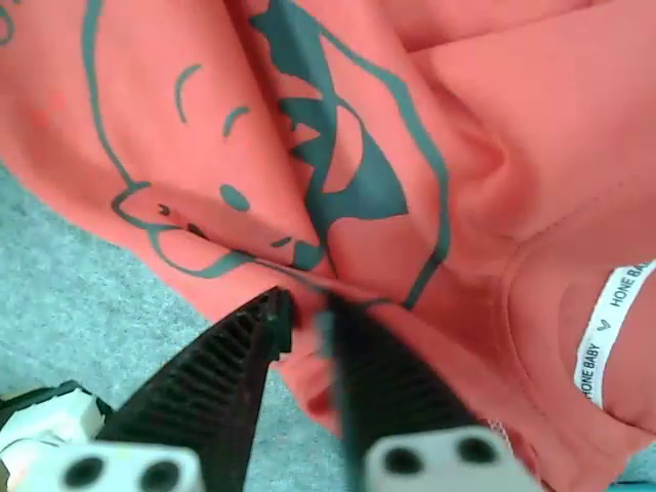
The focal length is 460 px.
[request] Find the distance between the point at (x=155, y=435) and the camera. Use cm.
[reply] 8.1 centimeters
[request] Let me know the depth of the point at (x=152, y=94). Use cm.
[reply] 13.0 centimeters
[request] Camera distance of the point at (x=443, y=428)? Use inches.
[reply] 3.2 inches
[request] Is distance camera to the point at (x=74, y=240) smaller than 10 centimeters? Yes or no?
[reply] no
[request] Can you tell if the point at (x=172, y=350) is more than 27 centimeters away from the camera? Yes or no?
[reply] no
